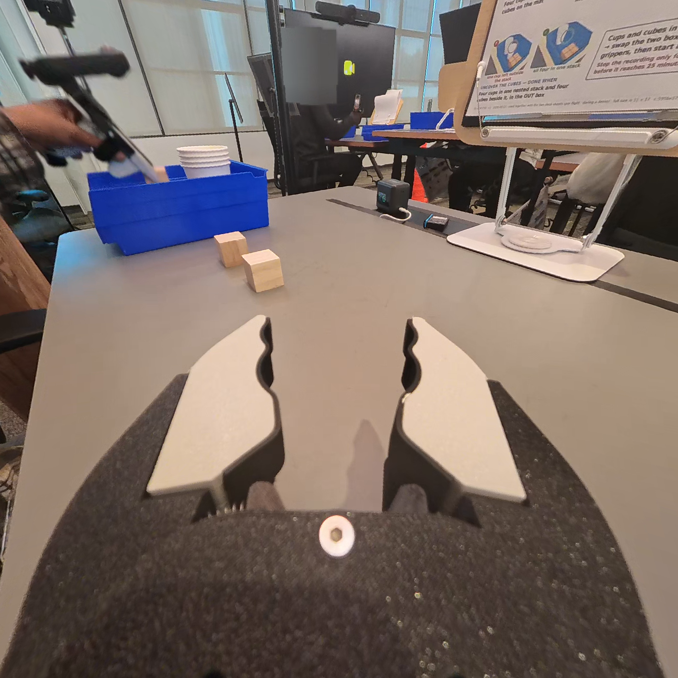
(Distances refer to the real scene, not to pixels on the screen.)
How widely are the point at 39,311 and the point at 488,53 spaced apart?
2.494ft

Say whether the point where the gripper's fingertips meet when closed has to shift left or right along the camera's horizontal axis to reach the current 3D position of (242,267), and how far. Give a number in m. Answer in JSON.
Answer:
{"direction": "left", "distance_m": 0.149}

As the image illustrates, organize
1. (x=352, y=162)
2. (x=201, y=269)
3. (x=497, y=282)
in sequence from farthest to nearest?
(x=352, y=162) > (x=201, y=269) > (x=497, y=282)

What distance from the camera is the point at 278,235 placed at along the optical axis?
549mm

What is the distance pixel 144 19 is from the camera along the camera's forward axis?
347.4 cm

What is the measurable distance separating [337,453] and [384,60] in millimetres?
5559

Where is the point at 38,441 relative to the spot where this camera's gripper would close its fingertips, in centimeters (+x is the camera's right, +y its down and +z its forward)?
(-21.6, 8.3, 6.1)

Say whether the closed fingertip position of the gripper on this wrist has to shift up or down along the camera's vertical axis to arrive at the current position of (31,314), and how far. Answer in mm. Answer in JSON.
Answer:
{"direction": "up", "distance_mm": 28}

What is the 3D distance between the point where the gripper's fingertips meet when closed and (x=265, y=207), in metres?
0.51

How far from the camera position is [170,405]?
0.258ft

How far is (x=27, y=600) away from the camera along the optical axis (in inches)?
1.75

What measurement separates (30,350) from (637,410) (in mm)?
1016

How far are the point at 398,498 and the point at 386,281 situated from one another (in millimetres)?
355

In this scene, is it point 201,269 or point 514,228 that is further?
point 514,228

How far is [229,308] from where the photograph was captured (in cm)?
34.4

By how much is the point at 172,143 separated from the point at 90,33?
46.47 inches

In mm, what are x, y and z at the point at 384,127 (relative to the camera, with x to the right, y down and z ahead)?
(377, -1760, 2365)

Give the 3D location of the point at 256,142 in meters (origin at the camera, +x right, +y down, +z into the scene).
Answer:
(-1.360, -3.235, 4.691)

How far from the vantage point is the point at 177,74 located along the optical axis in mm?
3864

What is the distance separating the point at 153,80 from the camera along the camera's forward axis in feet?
12.34

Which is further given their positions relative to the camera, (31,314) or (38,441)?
(31,314)

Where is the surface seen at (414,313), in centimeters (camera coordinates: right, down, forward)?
(8.7, -3.0, 32.8)

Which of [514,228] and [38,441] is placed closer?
[38,441]

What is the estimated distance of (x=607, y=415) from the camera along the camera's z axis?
0.21 meters

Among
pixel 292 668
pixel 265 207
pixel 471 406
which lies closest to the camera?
pixel 292 668

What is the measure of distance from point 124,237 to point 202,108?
517.6 centimetres

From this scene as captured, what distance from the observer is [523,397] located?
0.23 meters
